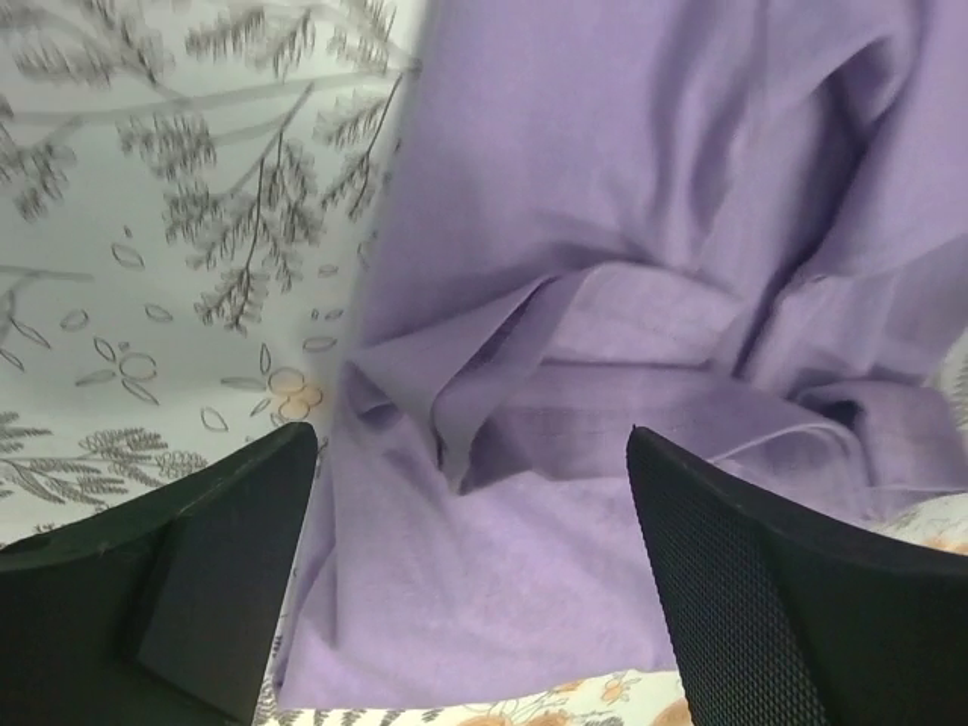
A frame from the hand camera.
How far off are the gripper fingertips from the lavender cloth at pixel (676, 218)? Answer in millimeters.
85 millimeters
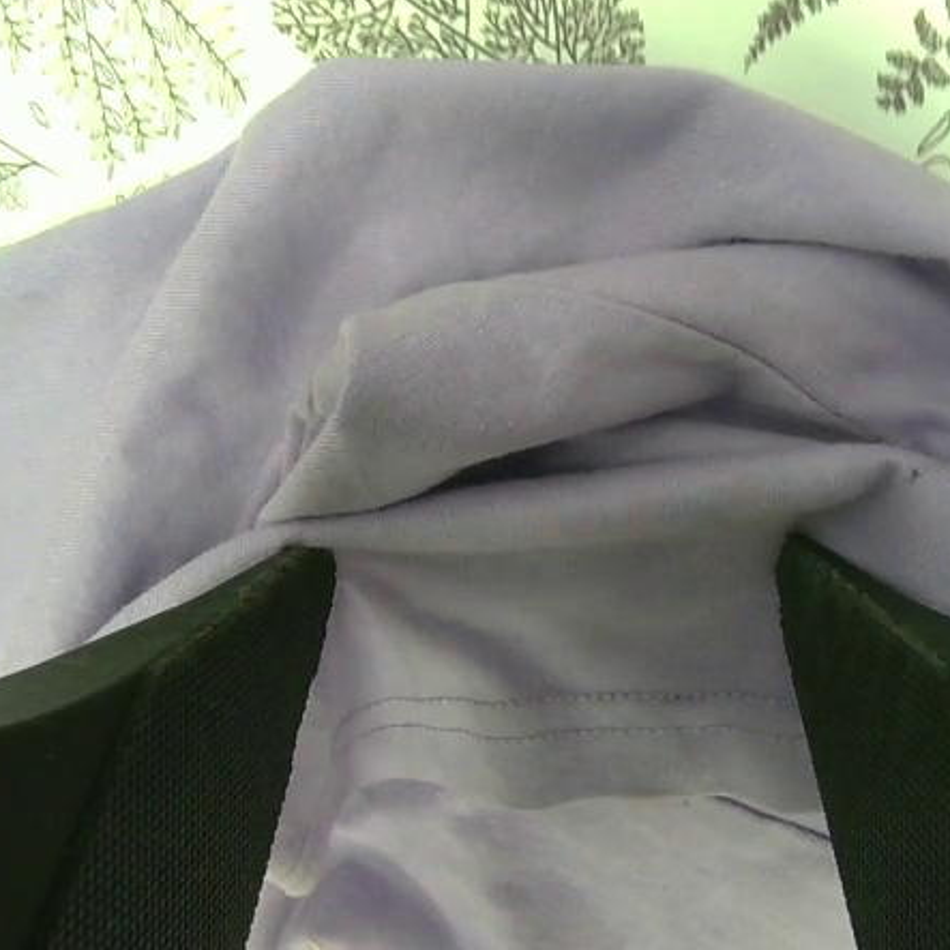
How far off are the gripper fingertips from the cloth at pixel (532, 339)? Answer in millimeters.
41 millimeters
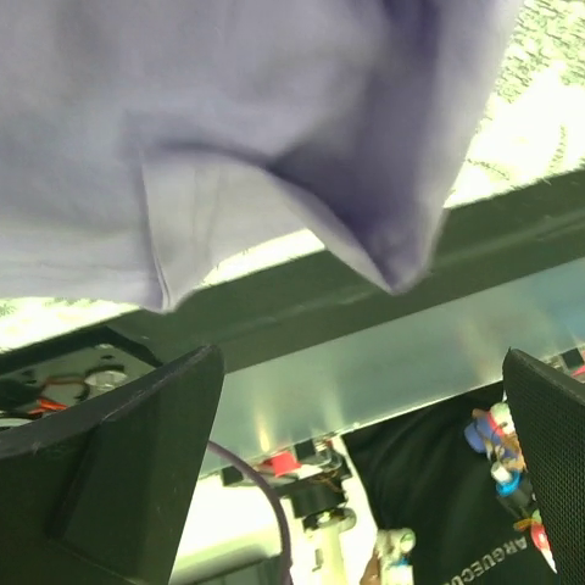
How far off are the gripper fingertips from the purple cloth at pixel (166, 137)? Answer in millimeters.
86 millimeters
